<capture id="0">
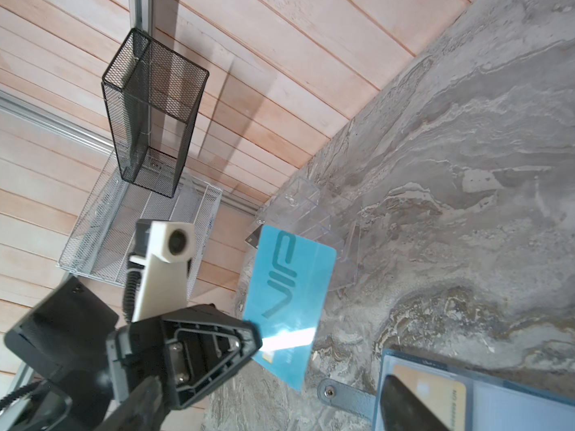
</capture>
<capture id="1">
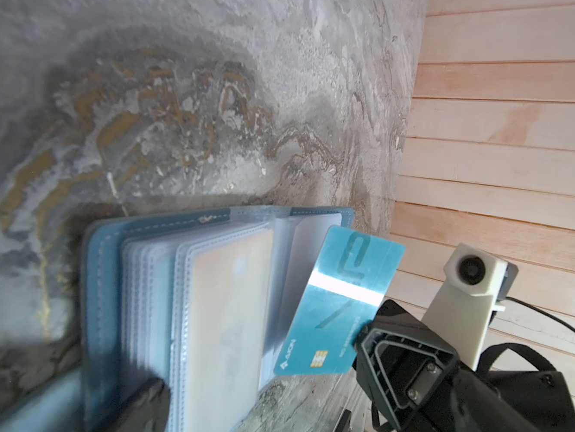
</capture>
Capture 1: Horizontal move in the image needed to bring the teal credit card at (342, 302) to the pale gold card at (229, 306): left.
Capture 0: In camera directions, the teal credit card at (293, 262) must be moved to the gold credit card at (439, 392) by 4.1 in right, 3.4 in down and 0.9 in forward.
